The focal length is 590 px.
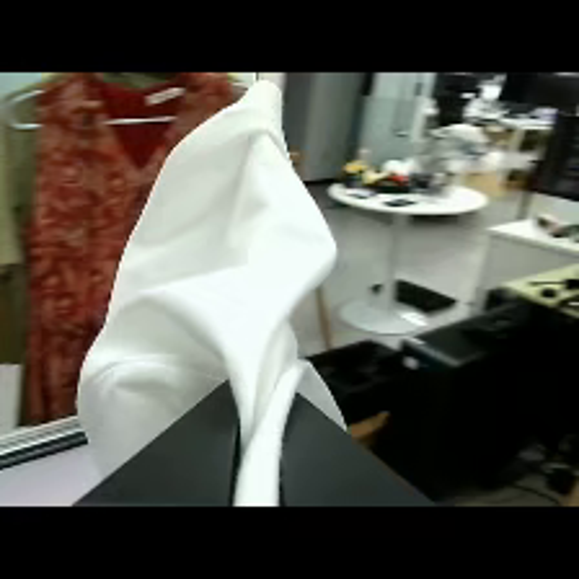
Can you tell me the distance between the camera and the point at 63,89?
35.19 inches

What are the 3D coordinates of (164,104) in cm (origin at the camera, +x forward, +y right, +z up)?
(94.7, -13.9, 34.6)

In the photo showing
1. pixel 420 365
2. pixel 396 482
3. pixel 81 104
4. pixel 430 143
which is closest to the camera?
pixel 396 482

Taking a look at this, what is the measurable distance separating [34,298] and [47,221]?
140 mm

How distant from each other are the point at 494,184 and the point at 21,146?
470.6cm

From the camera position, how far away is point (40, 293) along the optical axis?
1.01 meters

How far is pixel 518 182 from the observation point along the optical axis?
16.107 feet

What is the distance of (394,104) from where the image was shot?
4.89 m

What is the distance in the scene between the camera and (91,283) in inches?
40.12

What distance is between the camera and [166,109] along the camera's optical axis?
0.95m

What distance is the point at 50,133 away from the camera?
91.2 cm

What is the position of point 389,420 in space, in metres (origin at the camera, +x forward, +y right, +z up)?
(1.851, 0.430, -0.309)

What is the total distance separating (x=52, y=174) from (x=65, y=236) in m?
0.10

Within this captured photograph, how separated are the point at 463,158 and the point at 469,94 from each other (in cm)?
64.2

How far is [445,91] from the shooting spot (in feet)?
16.11

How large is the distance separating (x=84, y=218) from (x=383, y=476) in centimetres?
90.5

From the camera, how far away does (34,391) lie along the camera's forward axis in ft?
3.57

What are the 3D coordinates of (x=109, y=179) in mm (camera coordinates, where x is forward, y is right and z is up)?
(965, -230, 231)

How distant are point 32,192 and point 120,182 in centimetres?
13.8

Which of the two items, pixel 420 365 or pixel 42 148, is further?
pixel 420 365

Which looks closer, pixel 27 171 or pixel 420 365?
pixel 27 171

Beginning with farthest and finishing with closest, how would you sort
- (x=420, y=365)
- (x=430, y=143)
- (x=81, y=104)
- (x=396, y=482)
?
1. (x=430, y=143)
2. (x=420, y=365)
3. (x=81, y=104)
4. (x=396, y=482)

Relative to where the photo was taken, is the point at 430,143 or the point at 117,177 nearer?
the point at 117,177
